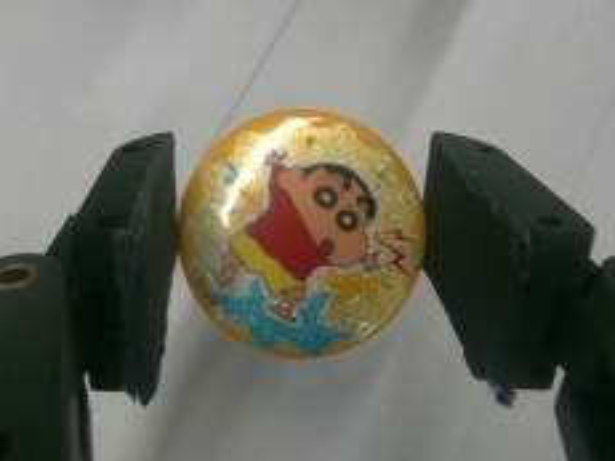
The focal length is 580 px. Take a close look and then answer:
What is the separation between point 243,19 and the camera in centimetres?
16.1

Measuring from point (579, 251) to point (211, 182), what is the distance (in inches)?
2.14

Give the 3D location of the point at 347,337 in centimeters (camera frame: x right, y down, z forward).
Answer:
(0.6, 1.7, 9.4)

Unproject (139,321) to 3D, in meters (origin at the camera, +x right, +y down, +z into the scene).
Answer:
(-0.023, 0.012, 0.078)

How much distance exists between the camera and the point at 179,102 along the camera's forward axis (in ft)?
0.50

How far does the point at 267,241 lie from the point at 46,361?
41mm

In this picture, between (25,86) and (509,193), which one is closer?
(509,193)

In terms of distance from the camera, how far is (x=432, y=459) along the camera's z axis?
0.14 m

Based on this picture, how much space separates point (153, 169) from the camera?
91 millimetres

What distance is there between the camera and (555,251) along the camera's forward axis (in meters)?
0.08

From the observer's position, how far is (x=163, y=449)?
0.443ft

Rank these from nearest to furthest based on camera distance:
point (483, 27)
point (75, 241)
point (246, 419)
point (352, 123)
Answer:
point (75, 241)
point (352, 123)
point (246, 419)
point (483, 27)

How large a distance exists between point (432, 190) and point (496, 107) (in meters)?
0.07

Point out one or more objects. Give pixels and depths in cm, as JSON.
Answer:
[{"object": "glossy yellow ball", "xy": [302, 233], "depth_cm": 9.3}]

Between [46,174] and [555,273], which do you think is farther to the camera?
[46,174]

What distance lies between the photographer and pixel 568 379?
82mm

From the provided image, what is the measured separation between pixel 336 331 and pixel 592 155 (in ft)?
0.37

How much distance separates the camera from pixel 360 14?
0.17 m
